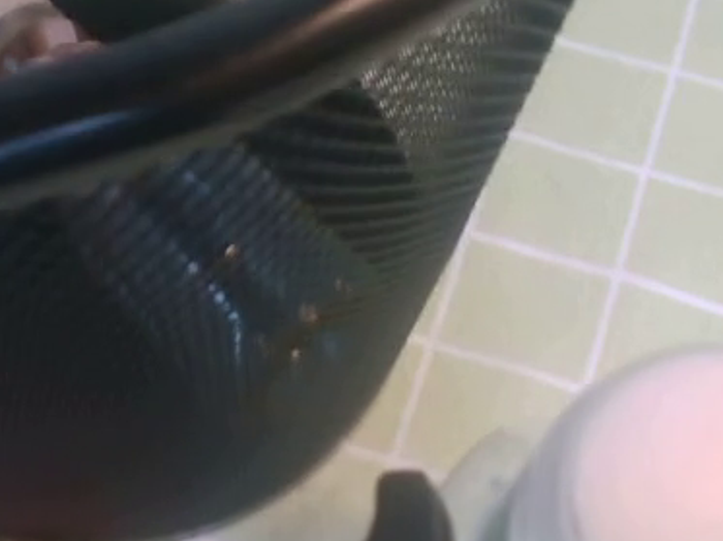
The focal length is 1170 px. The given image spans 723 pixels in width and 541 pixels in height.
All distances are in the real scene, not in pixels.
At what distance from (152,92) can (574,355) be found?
0.288 meters

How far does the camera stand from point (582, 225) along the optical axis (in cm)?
39.0

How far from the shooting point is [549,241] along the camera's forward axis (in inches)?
15.25

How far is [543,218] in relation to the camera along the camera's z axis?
39.1cm

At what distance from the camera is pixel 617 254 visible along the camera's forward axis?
1.266 ft

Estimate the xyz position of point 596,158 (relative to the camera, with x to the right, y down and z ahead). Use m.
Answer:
(0.078, -0.037, 0.402)

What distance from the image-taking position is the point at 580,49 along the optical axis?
420 millimetres

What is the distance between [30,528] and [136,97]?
23.0cm

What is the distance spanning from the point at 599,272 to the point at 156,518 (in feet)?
0.549

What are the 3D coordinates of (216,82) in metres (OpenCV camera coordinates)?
(-0.012, -0.016, 0.099)

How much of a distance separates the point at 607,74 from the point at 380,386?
154mm

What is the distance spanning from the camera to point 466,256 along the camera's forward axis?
0.384m

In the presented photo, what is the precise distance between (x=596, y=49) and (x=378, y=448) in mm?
165

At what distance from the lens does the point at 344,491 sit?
34.8 cm

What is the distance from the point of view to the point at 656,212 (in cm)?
39.3

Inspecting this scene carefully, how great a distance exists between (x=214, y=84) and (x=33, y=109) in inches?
0.58

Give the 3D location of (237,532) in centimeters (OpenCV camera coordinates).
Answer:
(-3.7, 7.7, 34.2)

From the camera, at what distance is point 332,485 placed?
0.349 m
